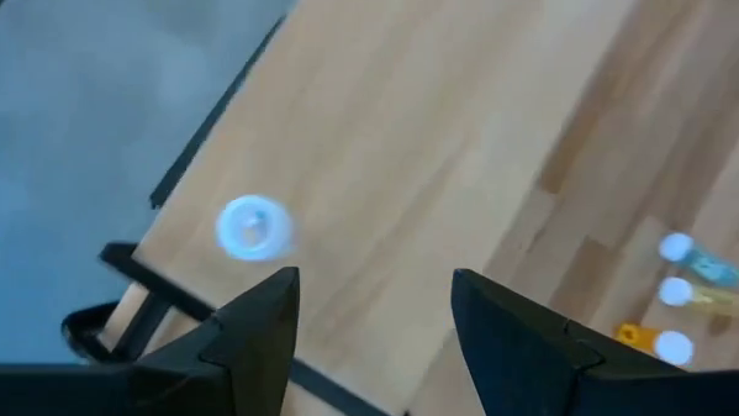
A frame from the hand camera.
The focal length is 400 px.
For the next grasp on the white-capped bottle, shift left or shift right?
a) right
b) left
Answer: b
Compute the distance along the gripper's forward axis from the finger tips to the white-capped bottle.
a) 9.6 cm
b) 16.8 cm
c) 5.4 cm
d) 3.1 cm
Answer: a
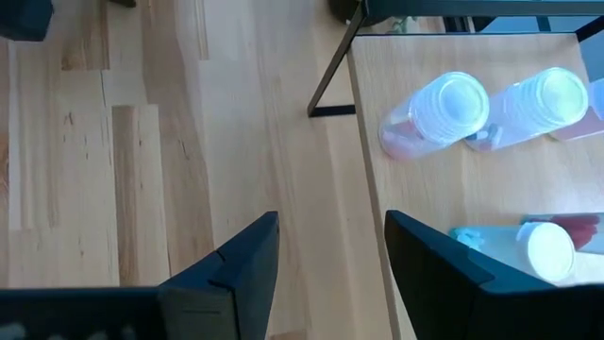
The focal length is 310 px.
For the next grasp on the teal-blue bottle at pixel (514,243), shift left or shift right?
a) right
b) left
Answer: a
Compute the distance along the gripper's forward axis from the finger tips to the teal-blue bottle at pixel (514,243).
a) 2.9 cm
b) 4.2 cm
Answer: a
